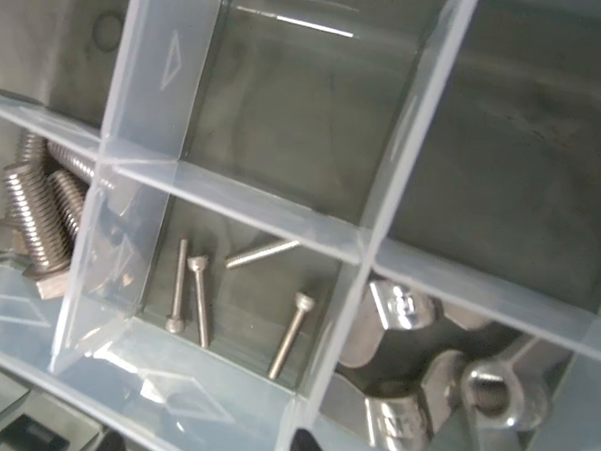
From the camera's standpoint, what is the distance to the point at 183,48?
0.425 feet

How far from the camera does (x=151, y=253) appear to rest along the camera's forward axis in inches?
6.43

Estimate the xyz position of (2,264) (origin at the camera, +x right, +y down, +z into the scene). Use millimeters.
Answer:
(-128, 16, 155)

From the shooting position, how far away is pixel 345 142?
0.517 feet

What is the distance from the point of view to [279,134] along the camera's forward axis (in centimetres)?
15.9

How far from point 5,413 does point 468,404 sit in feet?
0.602

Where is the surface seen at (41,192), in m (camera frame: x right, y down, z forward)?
(-0.099, -0.012, 0.142)

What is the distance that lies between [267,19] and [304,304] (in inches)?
3.99

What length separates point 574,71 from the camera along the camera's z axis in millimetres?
150

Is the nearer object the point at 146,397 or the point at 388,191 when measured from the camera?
the point at 388,191

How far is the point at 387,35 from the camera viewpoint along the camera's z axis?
15.3 centimetres

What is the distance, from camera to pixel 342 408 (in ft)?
0.499

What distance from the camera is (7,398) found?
6.63 inches

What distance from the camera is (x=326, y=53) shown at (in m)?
0.155

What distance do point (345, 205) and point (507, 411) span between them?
76 millimetres

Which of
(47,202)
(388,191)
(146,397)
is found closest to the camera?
(388,191)

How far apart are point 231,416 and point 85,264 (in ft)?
0.214

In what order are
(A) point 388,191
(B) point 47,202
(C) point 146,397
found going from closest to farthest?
(A) point 388,191, (C) point 146,397, (B) point 47,202

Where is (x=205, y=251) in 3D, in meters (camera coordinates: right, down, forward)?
(-0.039, 0.010, 0.165)

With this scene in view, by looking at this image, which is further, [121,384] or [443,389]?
[443,389]

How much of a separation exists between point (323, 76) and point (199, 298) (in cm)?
9.3

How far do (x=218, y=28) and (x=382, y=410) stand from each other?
0.142 m
